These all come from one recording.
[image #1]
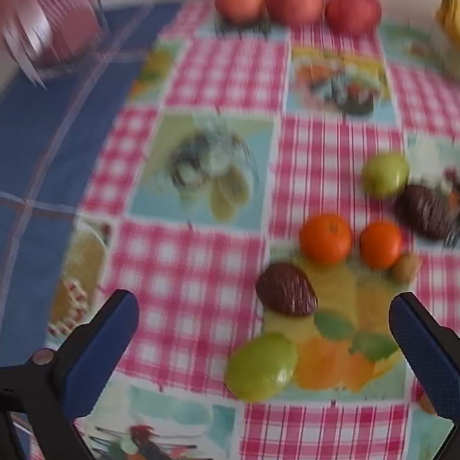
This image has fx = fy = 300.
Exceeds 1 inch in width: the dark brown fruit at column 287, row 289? Yep
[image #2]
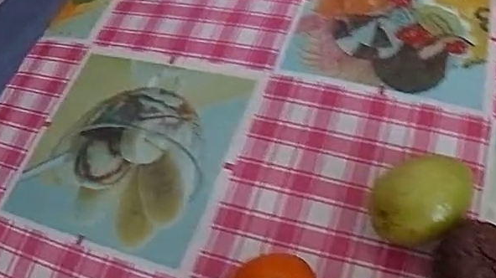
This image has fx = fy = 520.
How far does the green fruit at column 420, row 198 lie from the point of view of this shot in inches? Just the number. 8.1
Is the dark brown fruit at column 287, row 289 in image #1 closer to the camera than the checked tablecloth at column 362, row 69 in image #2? Yep
